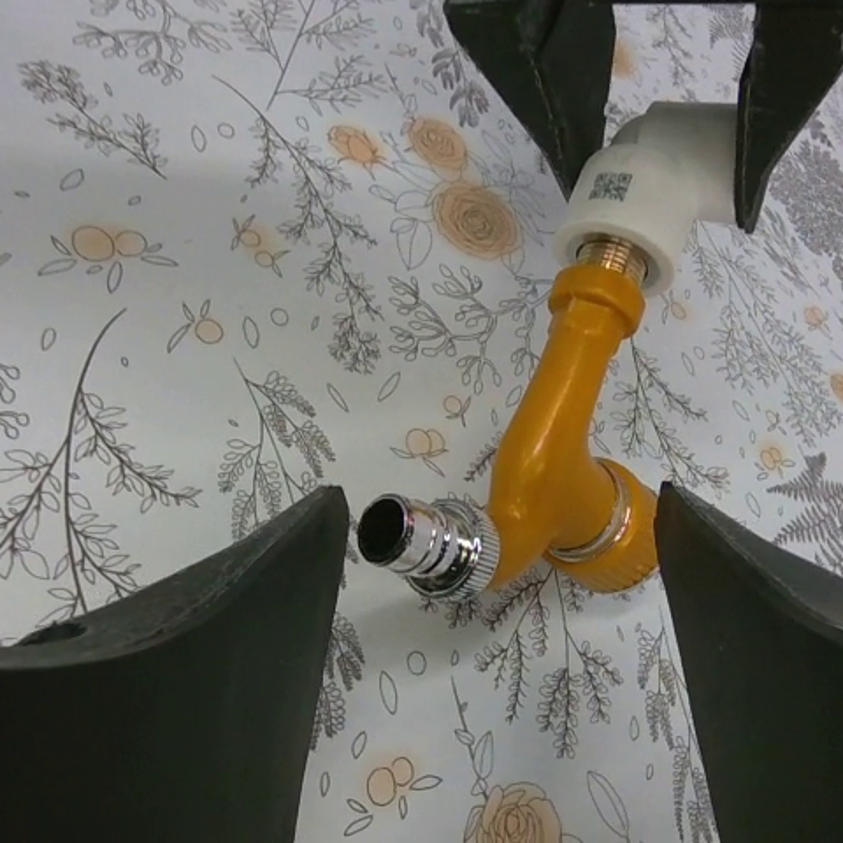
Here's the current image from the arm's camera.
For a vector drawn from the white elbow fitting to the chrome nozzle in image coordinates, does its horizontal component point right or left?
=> Left
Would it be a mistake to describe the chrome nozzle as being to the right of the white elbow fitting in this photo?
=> Yes
